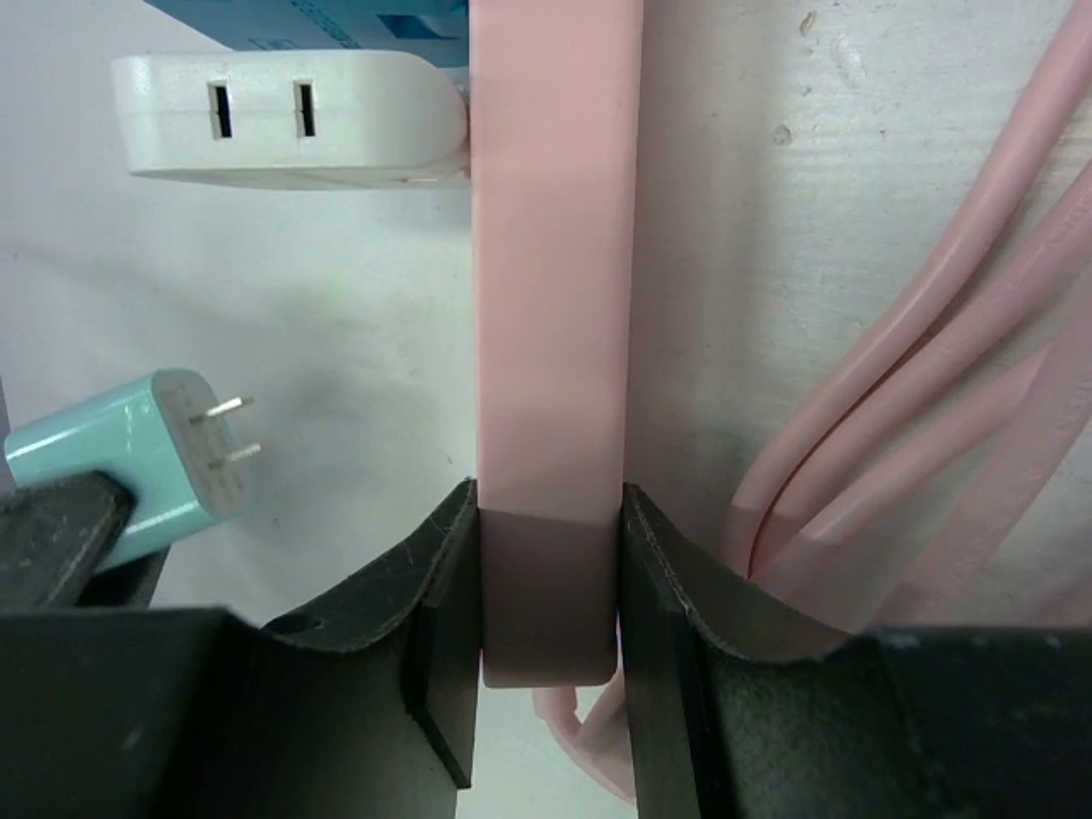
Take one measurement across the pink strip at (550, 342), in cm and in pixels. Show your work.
True size ≈ 2.6 cm
Edges: (478, 342), (627, 342)
Apparent size = 627 − 478 = 149 px
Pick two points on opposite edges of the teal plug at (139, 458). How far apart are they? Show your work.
True size ≈ 3.9 cm
Edges: (112, 391), (173, 541)
Apparent size = √((173 − 112)² + (541 − 391)²) = 162 px
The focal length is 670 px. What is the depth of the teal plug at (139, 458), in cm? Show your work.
Depth = focal length × true size ÷ apparent size = 670 × 3.9 ÷ 162 = 16.1 cm
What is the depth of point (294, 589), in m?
0.272
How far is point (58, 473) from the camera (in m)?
0.159
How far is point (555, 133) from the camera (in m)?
0.108
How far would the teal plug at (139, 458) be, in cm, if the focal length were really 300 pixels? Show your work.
Depth = focal length × true size ÷ apparent size = 300 × 3.9 ÷ 162 = 7.2 cm
